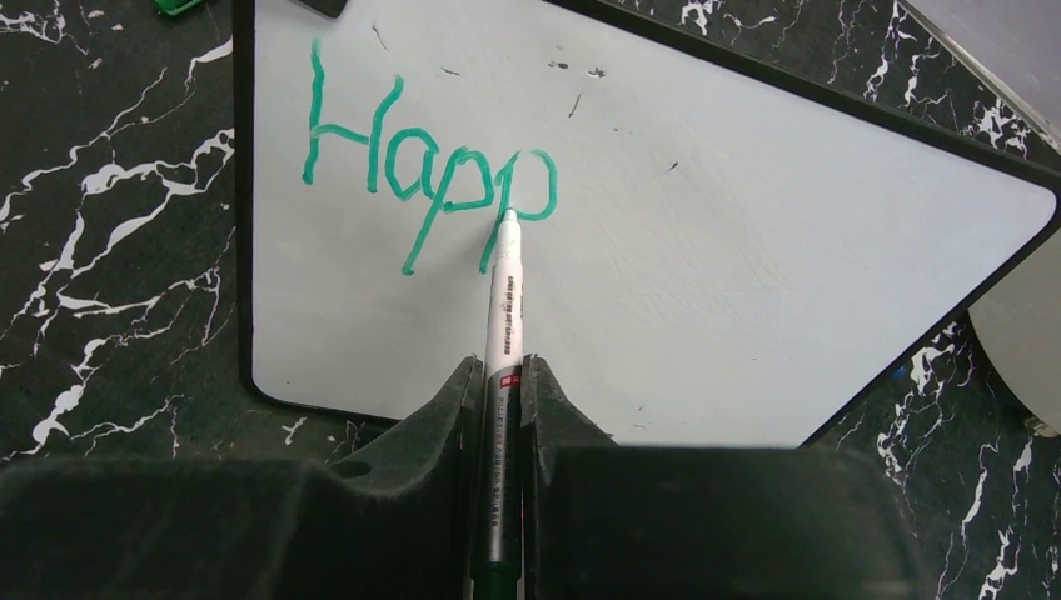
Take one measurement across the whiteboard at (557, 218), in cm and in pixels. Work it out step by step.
Real span ≈ 29.3 cm
Opposite edges: (240, 185), (999, 266)
Span in the image = √((999 - 240)² + (266 - 185)²) = 763 px
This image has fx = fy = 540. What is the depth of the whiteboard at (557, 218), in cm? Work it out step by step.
Depth = focal length · real span / span in the image = 540 · 29.3 / 763 = 20.7 cm
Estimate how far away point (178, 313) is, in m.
0.274
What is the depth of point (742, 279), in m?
0.223
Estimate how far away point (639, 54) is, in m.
0.164
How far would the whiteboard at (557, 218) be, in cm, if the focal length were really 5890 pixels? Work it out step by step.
Depth = focal length · real span / span in the image = 5890 · 29.3 / 763 = 226.2 cm
